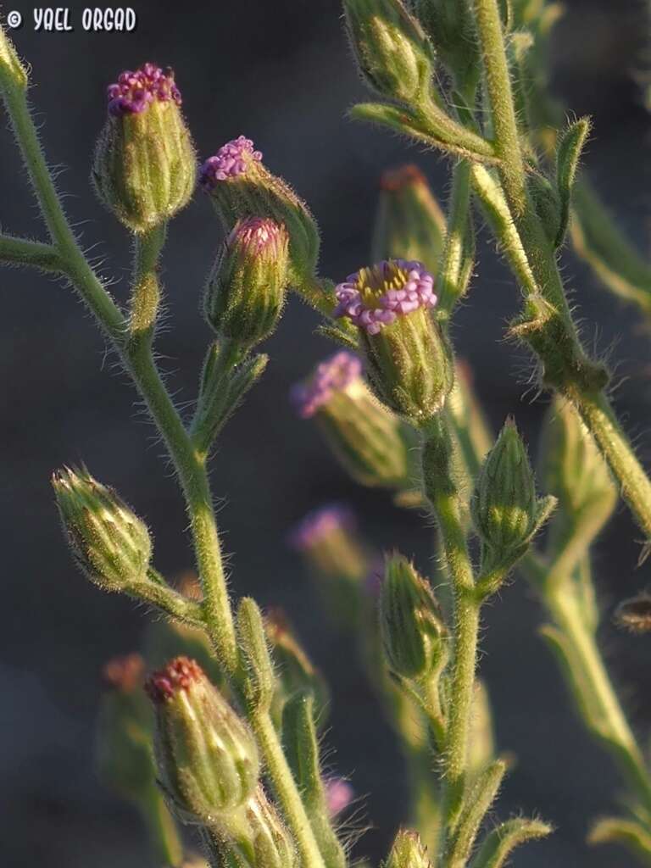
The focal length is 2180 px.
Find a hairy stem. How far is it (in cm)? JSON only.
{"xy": [461, 607], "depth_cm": 10.5}
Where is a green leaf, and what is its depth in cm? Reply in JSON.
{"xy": [570, 168], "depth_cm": 10.4}
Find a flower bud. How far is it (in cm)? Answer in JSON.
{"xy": [145, 150], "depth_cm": 10.9}
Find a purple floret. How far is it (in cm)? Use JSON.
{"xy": [385, 293], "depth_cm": 10.6}
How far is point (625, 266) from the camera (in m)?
0.14
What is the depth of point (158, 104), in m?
0.11
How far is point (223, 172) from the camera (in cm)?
11.2
